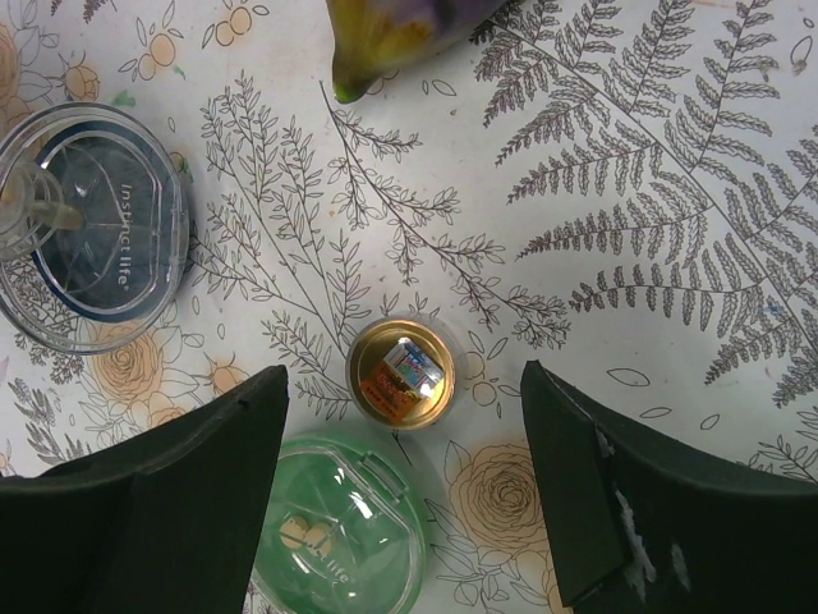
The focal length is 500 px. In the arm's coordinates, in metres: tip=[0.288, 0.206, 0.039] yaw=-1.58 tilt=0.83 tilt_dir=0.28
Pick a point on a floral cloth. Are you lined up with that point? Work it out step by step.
Floral cloth: at (586, 188)
Going straight down, the gripper lands at: (416, 369)
Gap right in the image ≈ 0.050 m
Gap up in the image ≈ 0.056 m
Image right, in the arm's axes = (cos(yaw), sin(yaw)) = (cos(-1.58), sin(-1.58)) = (-0.009, -1.000)
Image up, in the arm's axes = (-sin(yaw), cos(yaw)) = (1.000, -0.009)
Move = gap right × image right + gap up × image up = 0.050 × (-0.009, -1.000) + 0.056 × (1.000, -0.009) = (0.056, -0.051) m
Goal = tip + move = (0.288, 0.206) + (0.056, -0.051) = (0.344, 0.155) m
Distance to move = √(0.056² + (-0.051)²) = 0.076 m
Lined up (within 0.02 m)? 0.076 ≥ 0.02, so no
